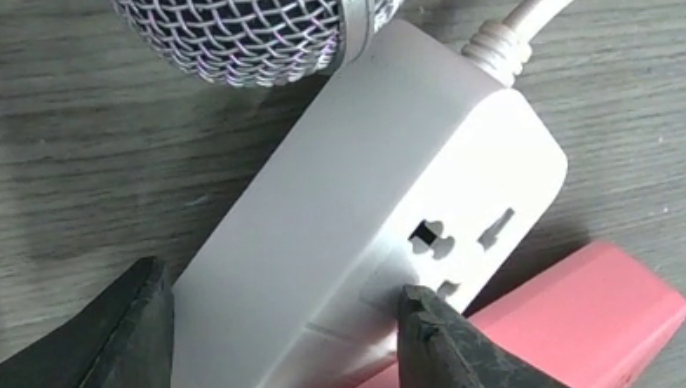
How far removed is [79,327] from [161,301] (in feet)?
0.06

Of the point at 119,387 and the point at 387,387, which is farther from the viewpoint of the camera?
the point at 387,387

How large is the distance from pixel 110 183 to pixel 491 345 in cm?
8.4

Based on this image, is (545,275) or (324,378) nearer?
(324,378)

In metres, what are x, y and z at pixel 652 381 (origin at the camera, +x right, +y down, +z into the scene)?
(0.113, 0.069, 0.280)

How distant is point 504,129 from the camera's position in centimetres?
14.1

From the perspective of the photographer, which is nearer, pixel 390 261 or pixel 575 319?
pixel 390 261

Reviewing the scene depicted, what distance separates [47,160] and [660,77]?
6.38 inches

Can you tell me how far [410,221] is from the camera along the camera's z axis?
5.45 inches

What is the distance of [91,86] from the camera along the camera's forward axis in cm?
14.0

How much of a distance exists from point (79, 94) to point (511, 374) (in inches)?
3.68

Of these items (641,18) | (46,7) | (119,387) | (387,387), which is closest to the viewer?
(119,387)

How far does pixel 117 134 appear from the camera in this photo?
0.480 ft

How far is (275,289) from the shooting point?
0.14 metres

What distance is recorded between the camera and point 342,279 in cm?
13.6

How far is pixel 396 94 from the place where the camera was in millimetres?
140

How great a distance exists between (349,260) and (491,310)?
0.06m

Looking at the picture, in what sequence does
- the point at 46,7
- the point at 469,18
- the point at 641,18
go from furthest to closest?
the point at 641,18 > the point at 469,18 > the point at 46,7

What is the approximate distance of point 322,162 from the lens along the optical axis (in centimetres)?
14.4

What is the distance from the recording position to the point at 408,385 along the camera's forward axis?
12.3cm

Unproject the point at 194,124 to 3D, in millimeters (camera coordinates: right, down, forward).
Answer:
(-31, -14, 153)

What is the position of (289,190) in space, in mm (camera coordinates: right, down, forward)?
(-10, -1, 145)

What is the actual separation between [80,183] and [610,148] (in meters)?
0.14
